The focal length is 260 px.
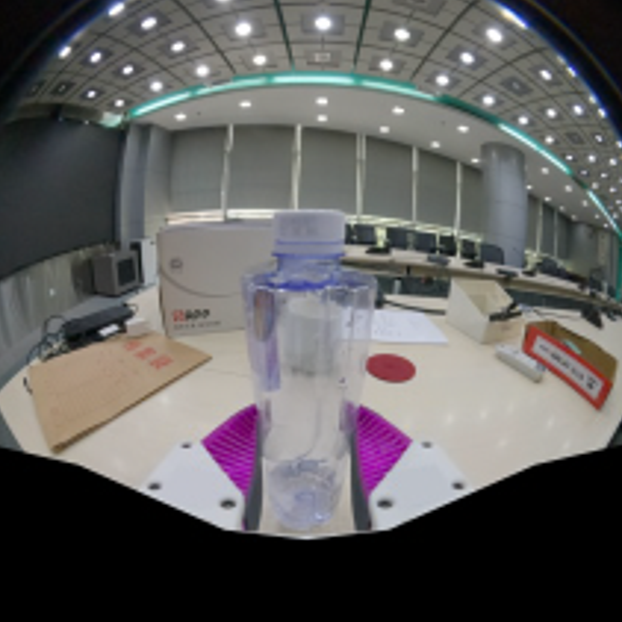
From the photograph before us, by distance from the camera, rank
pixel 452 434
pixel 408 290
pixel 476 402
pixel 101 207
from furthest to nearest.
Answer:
pixel 101 207 → pixel 408 290 → pixel 476 402 → pixel 452 434

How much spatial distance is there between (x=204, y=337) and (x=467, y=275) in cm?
205.4

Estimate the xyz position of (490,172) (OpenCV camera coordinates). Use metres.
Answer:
(3.426, -2.594, 3.392)

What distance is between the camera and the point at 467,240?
559.7 centimetres

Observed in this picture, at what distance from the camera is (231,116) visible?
3.60m

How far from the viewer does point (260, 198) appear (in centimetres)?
480.9

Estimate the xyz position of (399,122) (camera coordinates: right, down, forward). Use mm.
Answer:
(1638, -3440, 3545)

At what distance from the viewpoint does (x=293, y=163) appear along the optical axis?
4.65m

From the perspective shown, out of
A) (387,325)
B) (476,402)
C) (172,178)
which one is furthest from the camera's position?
(172,178)

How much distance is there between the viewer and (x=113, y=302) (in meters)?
2.79

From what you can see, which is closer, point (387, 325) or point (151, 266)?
point (387, 325)

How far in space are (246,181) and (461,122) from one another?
429.7 cm

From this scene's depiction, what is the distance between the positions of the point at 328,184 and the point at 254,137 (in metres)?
1.88

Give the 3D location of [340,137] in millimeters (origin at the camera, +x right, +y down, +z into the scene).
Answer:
(642, -3707, 4563)

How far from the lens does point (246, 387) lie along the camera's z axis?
35.8 centimetres

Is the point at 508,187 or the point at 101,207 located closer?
the point at 101,207

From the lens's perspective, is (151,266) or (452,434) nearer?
(452,434)

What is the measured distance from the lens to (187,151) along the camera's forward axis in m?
4.16

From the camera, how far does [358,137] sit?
459.7 centimetres

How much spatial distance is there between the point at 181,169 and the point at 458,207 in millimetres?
6574

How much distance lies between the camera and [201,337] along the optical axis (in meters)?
0.49

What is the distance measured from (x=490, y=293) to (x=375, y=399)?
0.59 m

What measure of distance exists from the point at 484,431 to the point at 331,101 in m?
4.48
